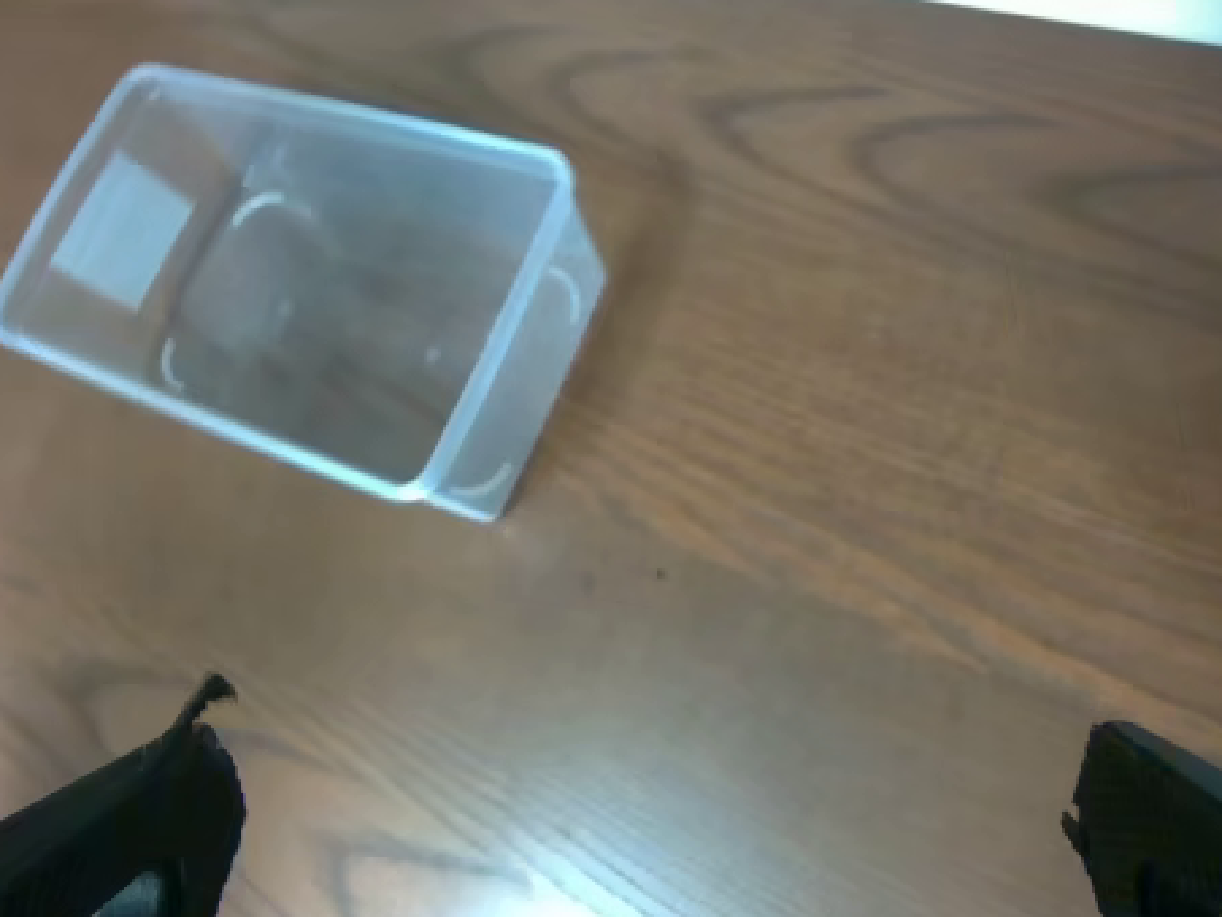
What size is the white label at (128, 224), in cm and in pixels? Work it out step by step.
True size ~ 7.9 cm
Opposite edges: (91, 290), (156, 177)
Size in pixels = sqrt((156 - 91)**2 + (290 - 177)**2) = 130 px
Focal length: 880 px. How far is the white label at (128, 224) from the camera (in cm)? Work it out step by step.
Distance from the camera = focal length * true size / size in pixels = 880 * 7.9 / 130 = 53.5 cm
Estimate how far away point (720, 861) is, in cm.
40.6
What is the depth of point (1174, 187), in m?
0.440
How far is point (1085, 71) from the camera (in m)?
0.469
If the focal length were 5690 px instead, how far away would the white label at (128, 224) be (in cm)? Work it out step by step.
Distance from the camera = focal length * true size / size in pixels = 5690 * 7.9 / 130 = 345.8 cm
